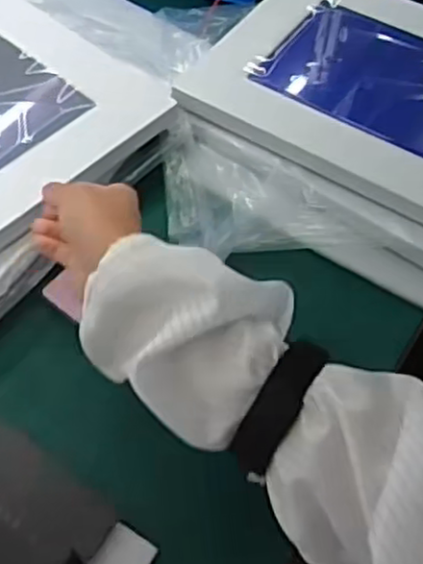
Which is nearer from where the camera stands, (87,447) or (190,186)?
(87,447)

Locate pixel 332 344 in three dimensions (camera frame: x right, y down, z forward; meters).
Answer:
(0.088, 0.045, 0.525)

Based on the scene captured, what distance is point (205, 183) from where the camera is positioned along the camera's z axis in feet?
1.976

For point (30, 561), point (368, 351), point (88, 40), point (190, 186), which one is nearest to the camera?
point (30, 561)

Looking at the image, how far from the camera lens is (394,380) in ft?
1.280

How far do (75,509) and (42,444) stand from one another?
5.4 cm

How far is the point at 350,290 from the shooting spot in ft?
1.842

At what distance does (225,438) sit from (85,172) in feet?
0.878

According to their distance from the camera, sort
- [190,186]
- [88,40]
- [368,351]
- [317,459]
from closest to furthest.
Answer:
[317,459]
[368,351]
[190,186]
[88,40]

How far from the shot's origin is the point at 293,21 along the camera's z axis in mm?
672

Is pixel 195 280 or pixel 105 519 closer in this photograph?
pixel 195 280

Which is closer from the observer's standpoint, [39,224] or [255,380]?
[255,380]

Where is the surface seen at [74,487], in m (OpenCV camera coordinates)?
(-0.089, 0.132, 0.493)

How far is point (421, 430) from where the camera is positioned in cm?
34.5

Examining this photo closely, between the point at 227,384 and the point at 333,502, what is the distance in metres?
0.076

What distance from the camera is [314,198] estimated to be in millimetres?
604

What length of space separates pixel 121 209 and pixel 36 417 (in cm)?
17.3

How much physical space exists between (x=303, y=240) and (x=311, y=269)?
2.6cm

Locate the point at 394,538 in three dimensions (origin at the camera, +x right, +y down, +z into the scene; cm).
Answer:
(7.9, 10.9, 32.0)

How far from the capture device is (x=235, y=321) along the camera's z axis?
15.16 inches

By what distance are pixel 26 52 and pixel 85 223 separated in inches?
11.34

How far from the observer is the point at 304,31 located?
67.1cm

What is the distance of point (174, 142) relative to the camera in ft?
2.058
